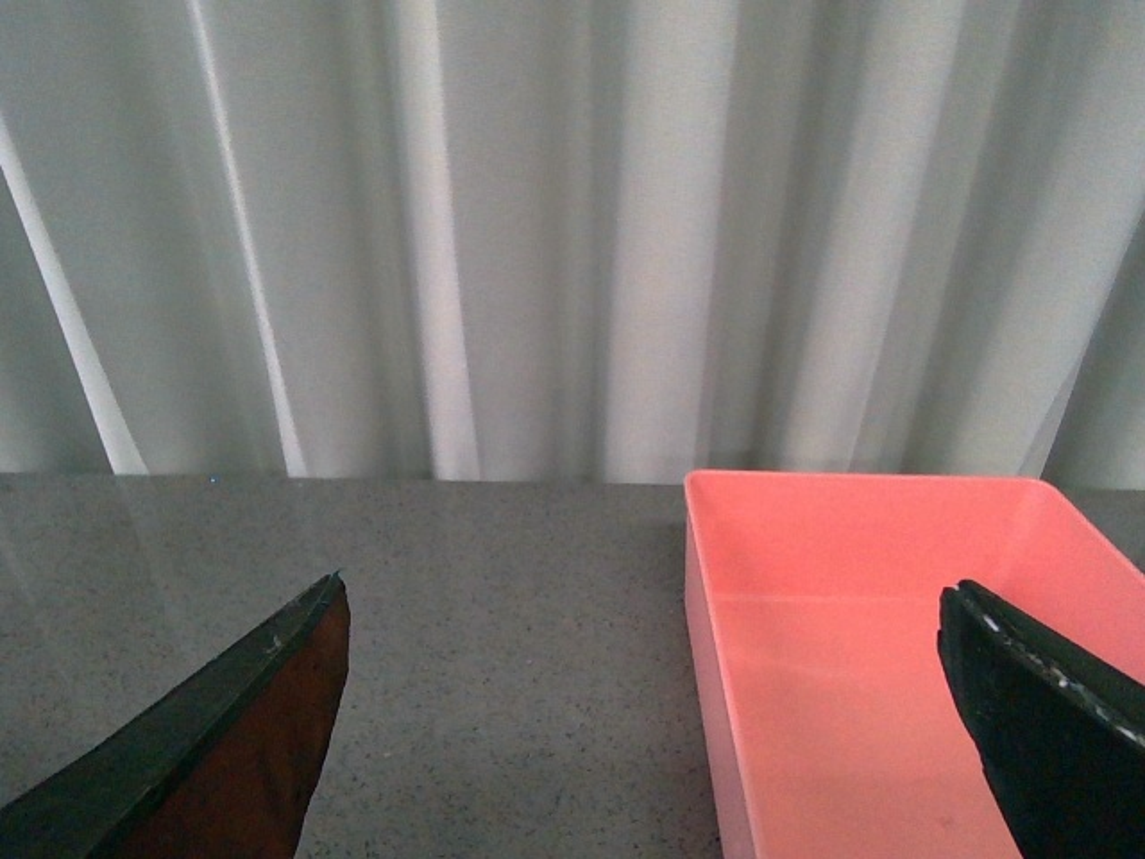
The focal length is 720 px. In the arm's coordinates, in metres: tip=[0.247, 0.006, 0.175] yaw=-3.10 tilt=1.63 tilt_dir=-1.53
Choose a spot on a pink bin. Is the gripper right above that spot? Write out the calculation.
Pink bin: pixel (841, 750)
Spot straight below the gripper: below the image
Error right in the image ≈ 0.141 m
Error up in the image ≈ 0.203 m
Image right, in the arm's axes = (cos(yaw), sin(yaw)) = (cos(-3.10), sin(-3.10)) = (-0.999, -0.042)
Image up, in the arm's axes = (-sin(yaw), cos(yaw)) = (0.042, -0.999)
Move = error right × image right + error up × image up = 0.141 × (-0.999, -0.042) + 0.203 × (0.042, -0.999) = (-0.132, -0.209) m
New position = tip + move = (0.247, 0.006) + (-0.132, -0.209) = (0.115, -0.203) m
Distance to move = √((-0.132)² + (-0.209)²) = 0.247 m
Lined up (within 0.02 m)? 0.247 ≥ 0.02, so no
